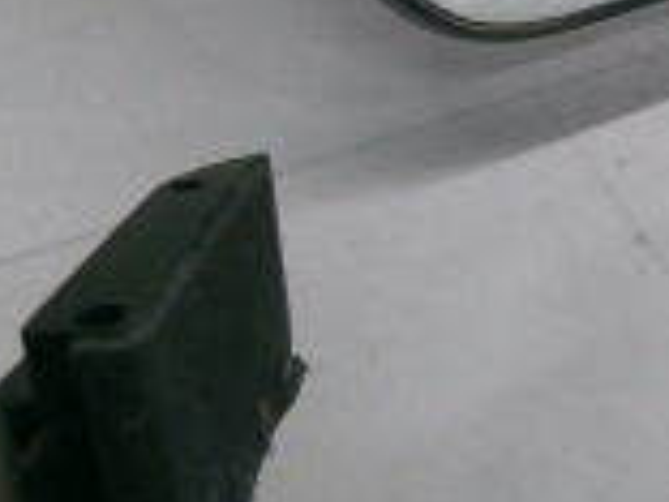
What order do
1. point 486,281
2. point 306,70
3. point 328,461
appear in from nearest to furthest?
point 328,461, point 486,281, point 306,70

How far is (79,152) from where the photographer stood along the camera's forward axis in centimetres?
18.4

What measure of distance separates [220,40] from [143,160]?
35 millimetres

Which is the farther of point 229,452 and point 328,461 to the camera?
point 328,461

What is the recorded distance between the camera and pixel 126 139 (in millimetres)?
187

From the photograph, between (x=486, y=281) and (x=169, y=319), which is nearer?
(x=169, y=319)

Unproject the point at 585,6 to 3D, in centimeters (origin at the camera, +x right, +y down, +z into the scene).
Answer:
(4.8, -4.7, 17.4)

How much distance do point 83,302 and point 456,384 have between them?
0.09 m

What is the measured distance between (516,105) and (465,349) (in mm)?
61

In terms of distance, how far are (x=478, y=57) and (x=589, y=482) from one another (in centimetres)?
9.9

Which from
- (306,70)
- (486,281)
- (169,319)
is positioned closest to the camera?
(169,319)

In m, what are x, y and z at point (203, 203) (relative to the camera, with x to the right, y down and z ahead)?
(-0.012, -0.005, 0.099)

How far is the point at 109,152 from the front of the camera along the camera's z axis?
7.27 inches

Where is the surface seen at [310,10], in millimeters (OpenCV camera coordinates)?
(-4, -52, 210)

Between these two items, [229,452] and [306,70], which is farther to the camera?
[306,70]

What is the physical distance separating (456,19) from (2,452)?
115 mm

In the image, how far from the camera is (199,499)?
86mm

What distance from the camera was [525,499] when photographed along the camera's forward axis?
146mm

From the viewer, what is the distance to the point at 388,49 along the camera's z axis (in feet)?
0.67

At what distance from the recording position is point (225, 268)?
0.10 meters

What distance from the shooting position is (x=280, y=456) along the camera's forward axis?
0.15 meters

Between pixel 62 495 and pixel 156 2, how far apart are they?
14.5 centimetres

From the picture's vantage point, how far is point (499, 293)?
0.17m
